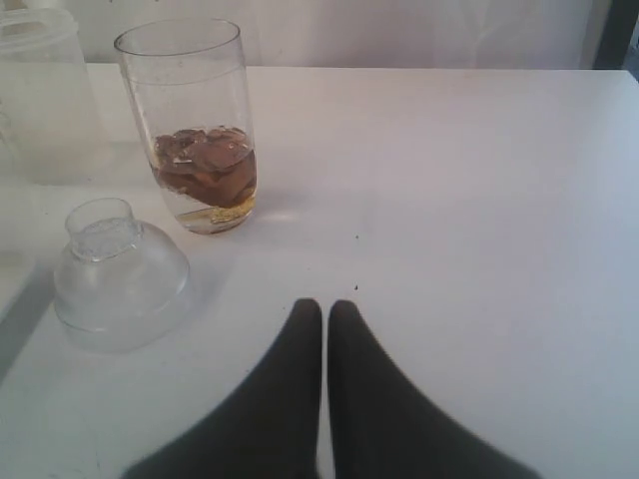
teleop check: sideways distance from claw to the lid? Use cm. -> I'd say 12.1 cm left.
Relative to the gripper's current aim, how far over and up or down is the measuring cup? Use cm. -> Needs 8.4 cm left and 1.6 cm up to point at the measuring cup.
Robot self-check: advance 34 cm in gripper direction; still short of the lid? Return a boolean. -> False
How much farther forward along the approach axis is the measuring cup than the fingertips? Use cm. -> 24.5 cm or so.
